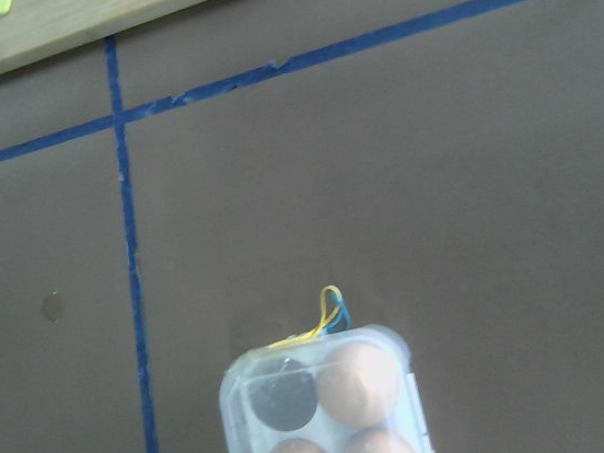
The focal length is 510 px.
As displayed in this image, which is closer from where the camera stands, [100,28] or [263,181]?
[263,181]

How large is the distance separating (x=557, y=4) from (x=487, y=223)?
0.427 feet

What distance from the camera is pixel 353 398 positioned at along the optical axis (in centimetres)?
25.7

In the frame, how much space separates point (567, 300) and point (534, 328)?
2.3cm

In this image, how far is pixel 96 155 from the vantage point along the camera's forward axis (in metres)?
0.384

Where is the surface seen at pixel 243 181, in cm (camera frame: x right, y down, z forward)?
(-4.0, -3.1, 34.4)

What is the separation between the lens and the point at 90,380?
37.7cm

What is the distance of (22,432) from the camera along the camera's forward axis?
0.395 m

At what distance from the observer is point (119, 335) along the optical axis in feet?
1.216

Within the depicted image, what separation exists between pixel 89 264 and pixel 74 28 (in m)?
0.181

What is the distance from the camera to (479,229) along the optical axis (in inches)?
11.63

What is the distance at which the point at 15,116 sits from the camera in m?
0.412

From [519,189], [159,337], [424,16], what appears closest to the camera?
[519,189]

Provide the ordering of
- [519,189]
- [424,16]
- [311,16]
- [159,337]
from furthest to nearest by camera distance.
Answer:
[159,337] → [311,16] → [424,16] → [519,189]

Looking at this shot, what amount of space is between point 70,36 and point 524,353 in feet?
1.262

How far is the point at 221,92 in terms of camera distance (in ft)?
1.156

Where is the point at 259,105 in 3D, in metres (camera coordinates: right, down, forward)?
(-0.029, -0.083, 0.343)

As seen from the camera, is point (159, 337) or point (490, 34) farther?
point (159, 337)

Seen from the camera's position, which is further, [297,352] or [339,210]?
[339,210]

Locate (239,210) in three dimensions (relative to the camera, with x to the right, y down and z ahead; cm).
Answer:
(-4.3, -1.1, 34.4)

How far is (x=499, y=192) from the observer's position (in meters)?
0.293

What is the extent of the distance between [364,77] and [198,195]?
13.9cm

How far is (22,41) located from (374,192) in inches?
12.16
